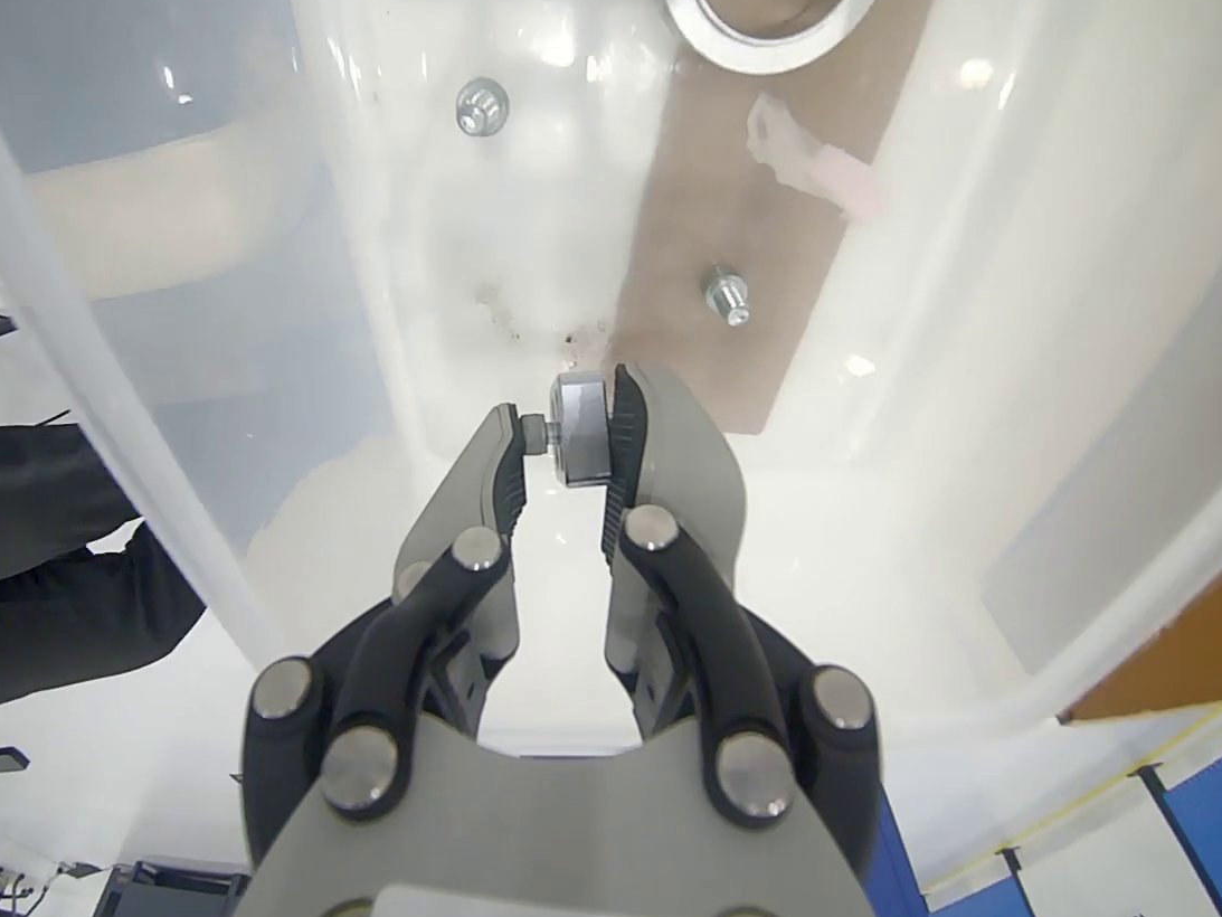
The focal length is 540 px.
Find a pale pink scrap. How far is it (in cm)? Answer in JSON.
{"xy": [807, 160], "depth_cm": 14.3}
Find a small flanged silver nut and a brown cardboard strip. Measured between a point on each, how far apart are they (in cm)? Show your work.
Small flanged silver nut: pixel (480, 107), depth ≈ 13.0 cm
Brown cardboard strip: pixel (712, 177), depth ≈ 14.5 cm
Gap across the image ≈ 6.2 cm
Depth gap = 14.5 − 13.0 = 1.5 cm
Distance = √(gap across the image² + depth gap²) = √(6.2² + 1.5²) = 6.4 cm
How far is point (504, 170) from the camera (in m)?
0.14
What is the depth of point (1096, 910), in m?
2.57
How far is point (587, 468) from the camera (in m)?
0.12
